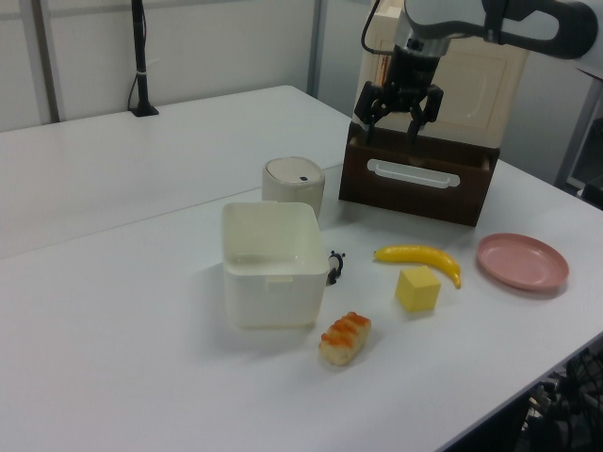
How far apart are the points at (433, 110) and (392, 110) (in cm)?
8.1
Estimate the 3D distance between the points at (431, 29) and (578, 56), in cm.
18.7
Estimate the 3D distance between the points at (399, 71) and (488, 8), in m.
0.242
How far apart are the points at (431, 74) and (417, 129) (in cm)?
11.5
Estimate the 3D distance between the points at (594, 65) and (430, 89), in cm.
35.5
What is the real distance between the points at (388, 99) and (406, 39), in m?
0.103
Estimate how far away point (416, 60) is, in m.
0.889
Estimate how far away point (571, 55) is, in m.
0.632
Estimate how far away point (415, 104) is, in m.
0.954
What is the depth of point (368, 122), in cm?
96.0
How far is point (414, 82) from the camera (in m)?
0.906
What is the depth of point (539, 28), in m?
0.639
